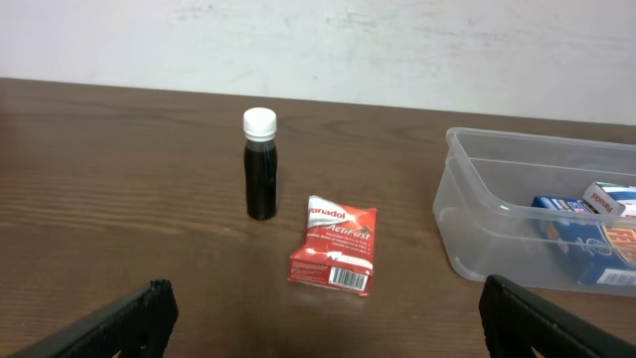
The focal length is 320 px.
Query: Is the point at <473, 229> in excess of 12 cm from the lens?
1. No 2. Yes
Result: 2. Yes
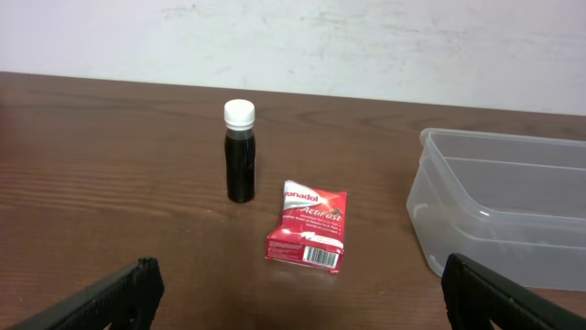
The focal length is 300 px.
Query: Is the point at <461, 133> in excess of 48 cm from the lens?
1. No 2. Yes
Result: 1. No
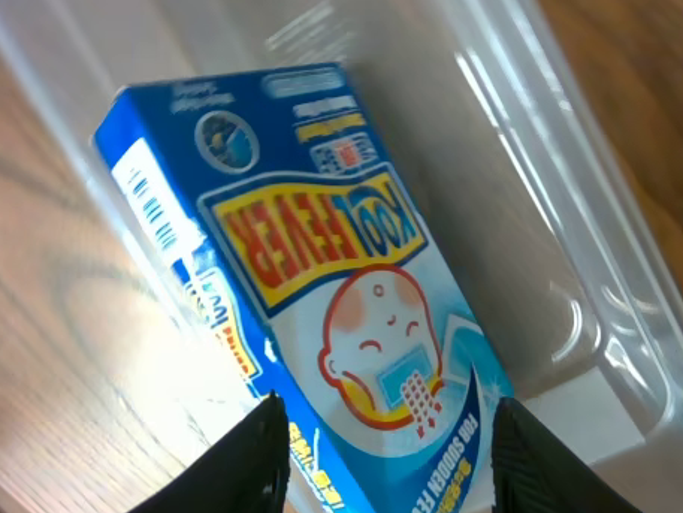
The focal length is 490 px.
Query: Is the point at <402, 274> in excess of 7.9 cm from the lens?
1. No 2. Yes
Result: 2. Yes
